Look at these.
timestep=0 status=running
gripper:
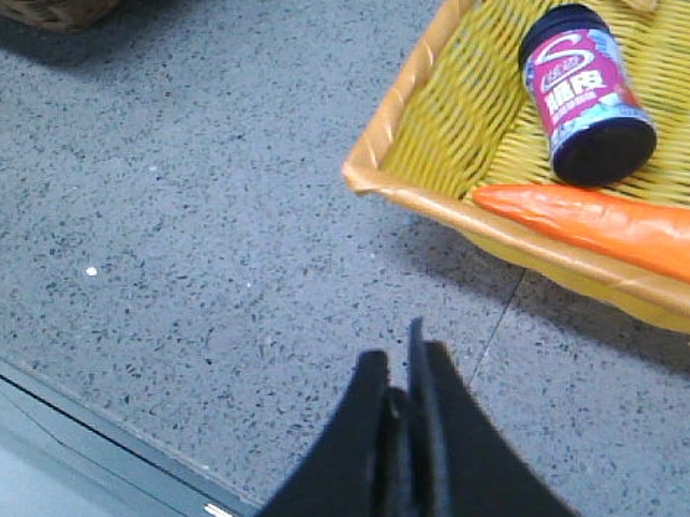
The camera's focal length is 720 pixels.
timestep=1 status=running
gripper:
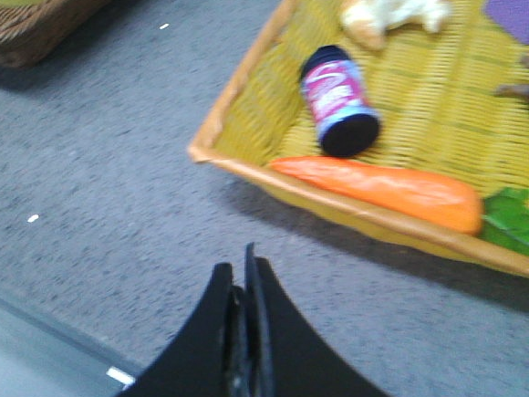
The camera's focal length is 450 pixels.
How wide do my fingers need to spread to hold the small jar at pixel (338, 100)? Around 4.0 centimetres.
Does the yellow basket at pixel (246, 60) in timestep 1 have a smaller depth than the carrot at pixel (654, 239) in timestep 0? No.
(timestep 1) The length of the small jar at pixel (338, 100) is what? Around 9.0 centimetres.
